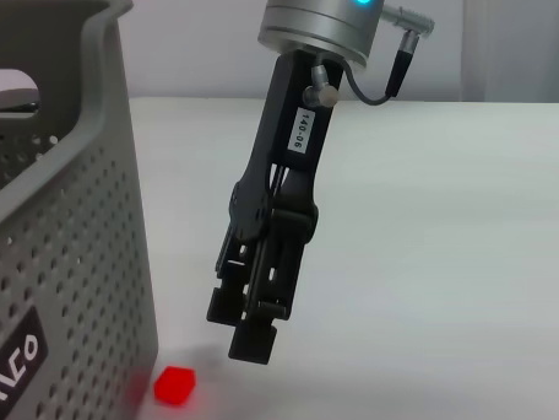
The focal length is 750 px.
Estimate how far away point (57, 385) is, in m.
0.274
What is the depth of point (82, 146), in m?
0.276
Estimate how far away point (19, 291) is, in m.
0.246
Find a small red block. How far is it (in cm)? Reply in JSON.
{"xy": [175, 386], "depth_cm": 38.0}
